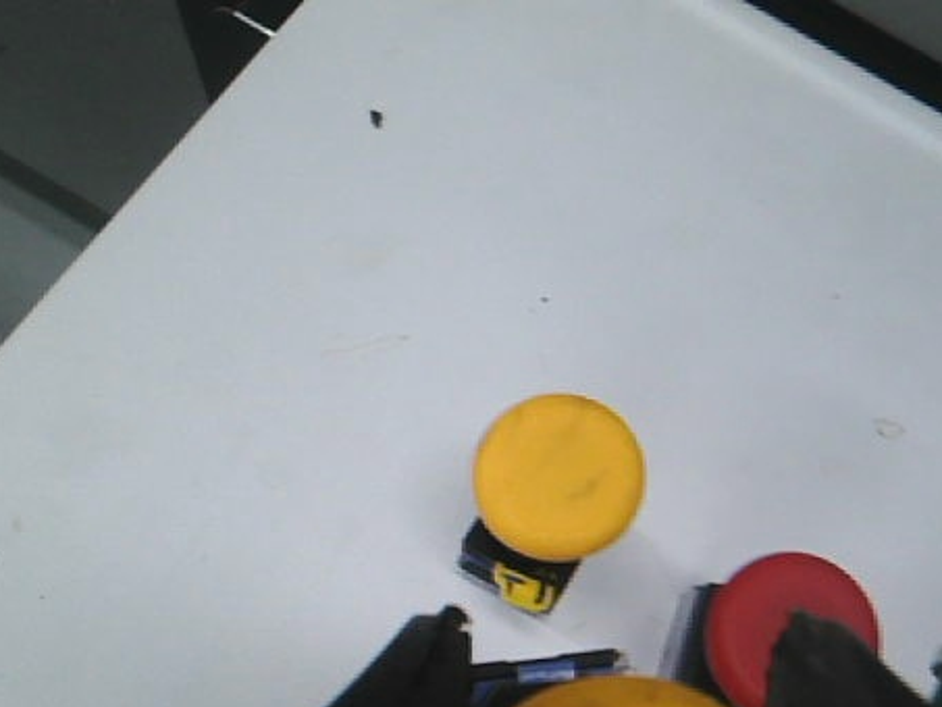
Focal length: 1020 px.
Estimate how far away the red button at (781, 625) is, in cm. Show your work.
Actual span ≈ 3.7 cm
Edge pixels: (712, 666), (856, 582)
Span in the image = √((856 - 712)² + (666 - 582)²) = 167 px
Depth = focal length · actual span / span in the image = 1020 · 3.7 / 167 = 22.6 cm
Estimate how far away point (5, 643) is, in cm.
26.0
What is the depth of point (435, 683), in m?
0.110
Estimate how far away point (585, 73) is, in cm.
33.9
